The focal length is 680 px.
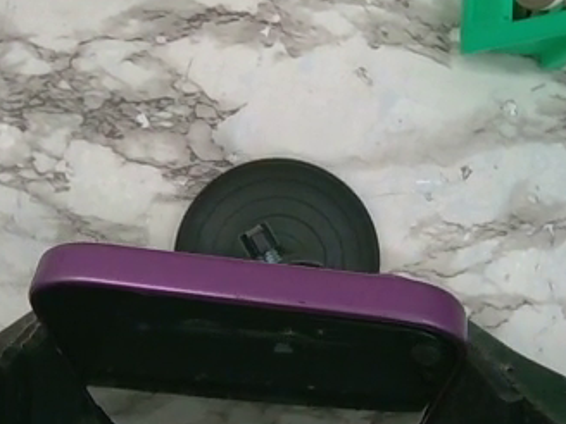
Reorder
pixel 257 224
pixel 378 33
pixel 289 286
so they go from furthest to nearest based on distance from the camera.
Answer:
pixel 378 33 → pixel 257 224 → pixel 289 286

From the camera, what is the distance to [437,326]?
106 mm

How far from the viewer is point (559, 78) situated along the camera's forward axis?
0.392 meters

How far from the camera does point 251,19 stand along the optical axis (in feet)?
1.276

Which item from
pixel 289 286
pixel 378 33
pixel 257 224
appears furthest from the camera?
pixel 378 33

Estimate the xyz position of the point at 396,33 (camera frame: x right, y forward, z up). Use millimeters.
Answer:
(65, 391, 102)

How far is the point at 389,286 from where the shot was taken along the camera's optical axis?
0.355 ft

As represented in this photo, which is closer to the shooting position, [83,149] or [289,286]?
[289,286]

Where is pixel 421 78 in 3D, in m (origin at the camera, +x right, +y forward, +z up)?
(0.079, 0.390, 0.076)

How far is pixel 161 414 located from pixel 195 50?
0.903 ft

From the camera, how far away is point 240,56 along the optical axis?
0.388m

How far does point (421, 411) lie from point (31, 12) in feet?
1.118

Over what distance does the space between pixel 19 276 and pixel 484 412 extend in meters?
0.333

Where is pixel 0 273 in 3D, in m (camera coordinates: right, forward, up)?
(-0.159, 0.379, -0.035)

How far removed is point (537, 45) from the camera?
35.2cm

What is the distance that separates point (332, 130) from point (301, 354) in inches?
11.04

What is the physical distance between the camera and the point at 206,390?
0.135 metres

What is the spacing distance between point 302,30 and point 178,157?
102mm

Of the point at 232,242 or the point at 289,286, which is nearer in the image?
the point at 289,286

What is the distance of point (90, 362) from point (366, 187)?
0.273 metres

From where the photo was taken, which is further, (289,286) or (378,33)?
(378,33)

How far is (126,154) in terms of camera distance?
0.384 m

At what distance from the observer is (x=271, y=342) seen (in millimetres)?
114
